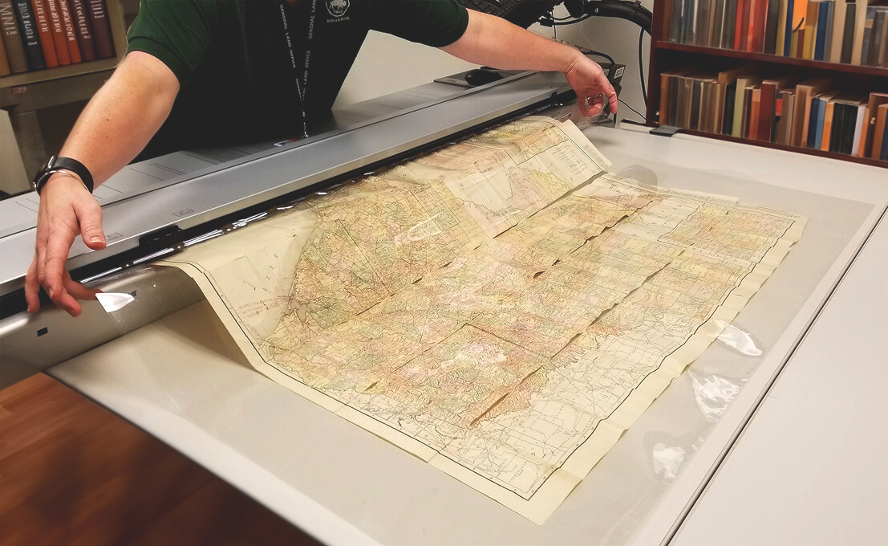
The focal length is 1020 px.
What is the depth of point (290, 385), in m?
1.19
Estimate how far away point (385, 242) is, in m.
1.42
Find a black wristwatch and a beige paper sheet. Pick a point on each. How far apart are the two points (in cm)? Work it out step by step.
Black wristwatch: pixel (62, 166), depth ≈ 123.6 cm
Beige paper sheet: pixel (490, 304), depth ≈ 133.2 cm
Gap in the image plane ≈ 55.1 cm
Depth gap = 133.2 - 123.6 = 9.6 cm
Distance = √(gap in the image plane² + depth gap²) = √(55.1² + 9.6²) = 55.9 cm
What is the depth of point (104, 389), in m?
1.17
